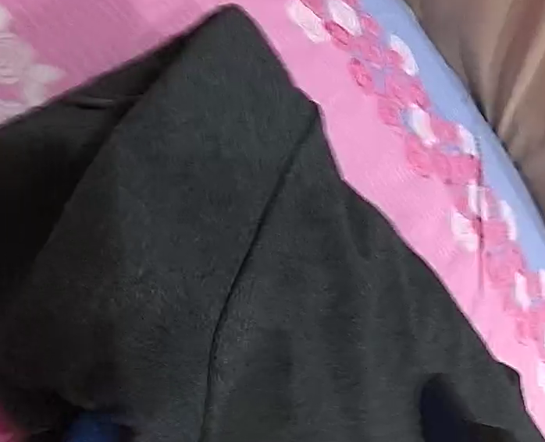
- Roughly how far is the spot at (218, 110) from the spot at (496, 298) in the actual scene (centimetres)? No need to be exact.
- 29 centimetres.
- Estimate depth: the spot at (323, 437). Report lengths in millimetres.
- 173 millimetres.
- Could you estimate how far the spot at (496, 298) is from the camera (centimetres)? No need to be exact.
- 36 centimetres.
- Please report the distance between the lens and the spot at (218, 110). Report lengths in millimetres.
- 185 millimetres.
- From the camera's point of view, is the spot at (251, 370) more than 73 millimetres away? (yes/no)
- Yes.
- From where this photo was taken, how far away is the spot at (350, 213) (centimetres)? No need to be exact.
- 23 centimetres.
